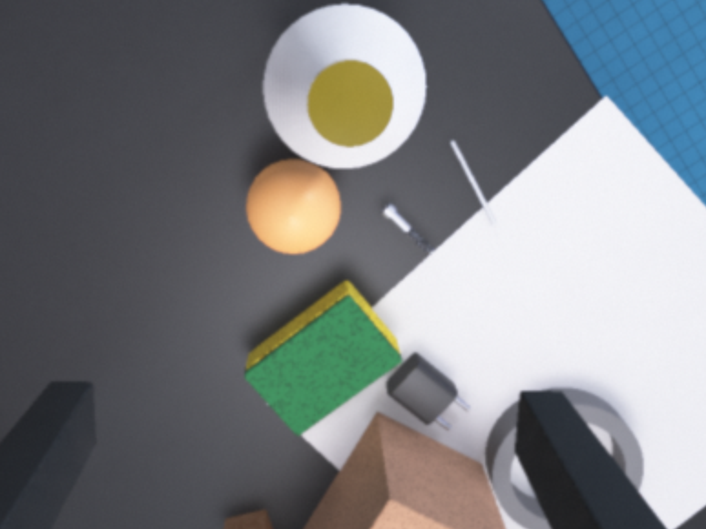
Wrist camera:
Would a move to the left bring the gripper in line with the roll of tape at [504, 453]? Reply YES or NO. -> NO.
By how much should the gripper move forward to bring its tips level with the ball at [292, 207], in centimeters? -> ~31.2 centimeters.
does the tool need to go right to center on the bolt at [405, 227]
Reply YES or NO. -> YES.
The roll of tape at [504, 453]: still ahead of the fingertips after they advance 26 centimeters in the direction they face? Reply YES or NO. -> YES.
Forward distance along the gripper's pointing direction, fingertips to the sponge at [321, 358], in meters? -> ~0.336 meters.
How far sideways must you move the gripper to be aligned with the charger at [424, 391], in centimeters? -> Right by 7.4 centimeters.
